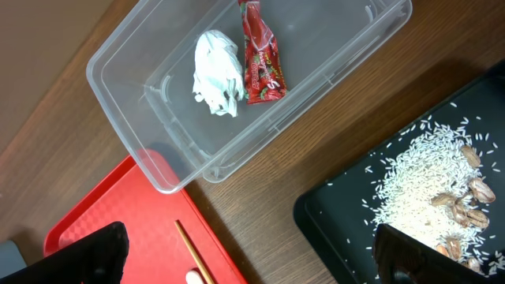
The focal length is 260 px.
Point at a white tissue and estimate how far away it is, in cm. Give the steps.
Location: (218, 68)
Endpoints: (217, 114), (222, 33)
Apparent size = sqrt((222 - 217)**2 + (114 - 33)**2) = 81 px
Actual size ~ 10.0 cm
Depth = focal length * actual size / apparent size = 260 * 10.0 / 81 = 32.1 cm
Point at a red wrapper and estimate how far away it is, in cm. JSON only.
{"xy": [265, 84], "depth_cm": 31.1}
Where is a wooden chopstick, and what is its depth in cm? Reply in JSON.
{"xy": [199, 261], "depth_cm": 35.3}
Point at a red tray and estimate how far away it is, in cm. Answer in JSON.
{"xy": [123, 200], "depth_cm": 39.5}
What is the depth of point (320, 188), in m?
0.31
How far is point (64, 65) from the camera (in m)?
0.44
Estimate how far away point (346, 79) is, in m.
0.30
